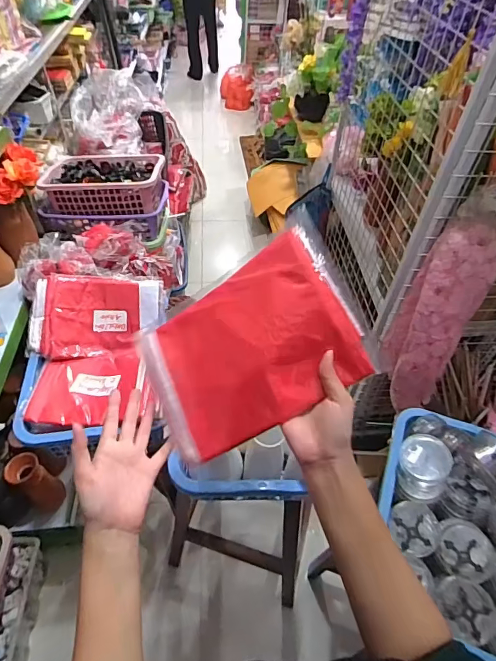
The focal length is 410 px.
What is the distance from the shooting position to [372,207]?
131.0 cm

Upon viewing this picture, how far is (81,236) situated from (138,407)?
1002 mm

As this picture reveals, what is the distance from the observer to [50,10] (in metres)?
1.881

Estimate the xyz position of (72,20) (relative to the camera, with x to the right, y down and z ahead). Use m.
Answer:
(-0.851, -1.501, 1.994)

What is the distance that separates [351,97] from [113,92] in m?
1.176

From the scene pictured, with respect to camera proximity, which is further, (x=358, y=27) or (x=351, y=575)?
(x=358, y=27)

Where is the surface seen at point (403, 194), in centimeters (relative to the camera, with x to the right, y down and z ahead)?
(42.1, -36.9, 111.3)

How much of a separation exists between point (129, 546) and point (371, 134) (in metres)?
1.304

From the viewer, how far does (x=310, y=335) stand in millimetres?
429

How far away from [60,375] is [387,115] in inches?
44.77

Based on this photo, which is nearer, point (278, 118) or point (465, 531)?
point (465, 531)

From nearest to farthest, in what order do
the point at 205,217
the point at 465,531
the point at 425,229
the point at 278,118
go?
the point at 465,531 → the point at 425,229 → the point at 278,118 → the point at 205,217

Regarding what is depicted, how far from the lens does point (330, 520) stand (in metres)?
0.415

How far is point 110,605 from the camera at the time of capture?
1.318 feet

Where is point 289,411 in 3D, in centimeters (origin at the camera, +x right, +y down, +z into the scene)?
(4.4, 8.6, 43.5)

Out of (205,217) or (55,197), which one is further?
(205,217)

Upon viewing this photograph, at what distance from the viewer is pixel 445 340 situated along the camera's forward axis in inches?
39.40

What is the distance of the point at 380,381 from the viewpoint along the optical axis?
140.0 cm

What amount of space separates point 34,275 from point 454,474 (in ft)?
4.094

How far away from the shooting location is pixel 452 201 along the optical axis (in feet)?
2.915

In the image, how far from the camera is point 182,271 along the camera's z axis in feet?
6.611

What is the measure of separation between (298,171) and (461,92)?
1599mm

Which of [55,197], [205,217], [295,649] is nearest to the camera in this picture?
[295,649]
